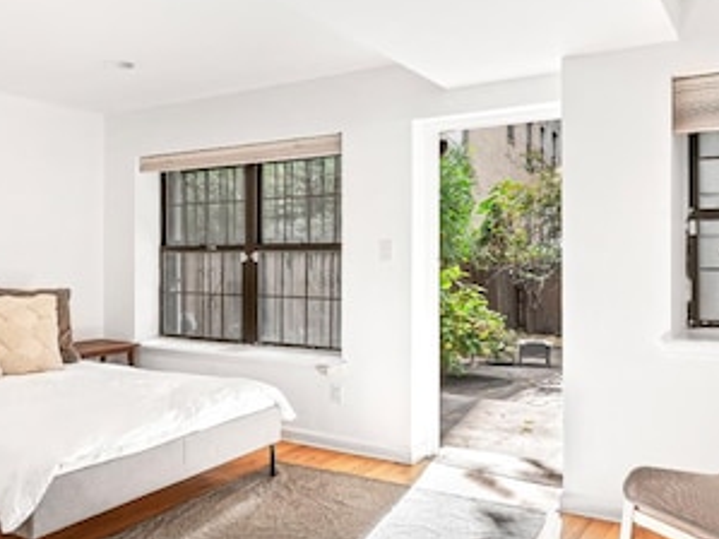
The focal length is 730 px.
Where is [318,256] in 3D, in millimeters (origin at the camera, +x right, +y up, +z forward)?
(-289, 84, 4785)

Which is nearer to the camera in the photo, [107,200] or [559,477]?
[559,477]

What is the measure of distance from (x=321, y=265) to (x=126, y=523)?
2.18 m

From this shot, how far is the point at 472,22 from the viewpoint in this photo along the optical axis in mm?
2941

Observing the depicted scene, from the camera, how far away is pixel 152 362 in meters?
5.04

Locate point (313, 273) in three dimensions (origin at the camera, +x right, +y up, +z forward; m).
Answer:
(-0.32, -0.03, 4.81)

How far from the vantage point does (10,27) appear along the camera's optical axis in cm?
329

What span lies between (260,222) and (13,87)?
183 cm

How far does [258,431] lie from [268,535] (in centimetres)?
68

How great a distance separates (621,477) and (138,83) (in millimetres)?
3383

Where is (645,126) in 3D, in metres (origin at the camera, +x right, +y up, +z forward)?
(1.18, 0.60, 3.37)

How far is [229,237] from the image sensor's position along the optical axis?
16.7 feet

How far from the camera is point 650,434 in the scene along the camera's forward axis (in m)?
3.37

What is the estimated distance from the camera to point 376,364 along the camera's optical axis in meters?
4.31

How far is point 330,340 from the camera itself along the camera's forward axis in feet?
15.7

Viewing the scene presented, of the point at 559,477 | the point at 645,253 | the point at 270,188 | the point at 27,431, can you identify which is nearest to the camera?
the point at 27,431

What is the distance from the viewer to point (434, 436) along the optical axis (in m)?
4.42

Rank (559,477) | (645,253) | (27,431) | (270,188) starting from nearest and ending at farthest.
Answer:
1. (27,431)
2. (645,253)
3. (559,477)
4. (270,188)

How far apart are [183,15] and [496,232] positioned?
524 cm

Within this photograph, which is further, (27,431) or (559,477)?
(559,477)

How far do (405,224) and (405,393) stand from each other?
37.4 inches

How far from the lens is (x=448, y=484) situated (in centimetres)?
385

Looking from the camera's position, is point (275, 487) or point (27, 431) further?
point (275, 487)
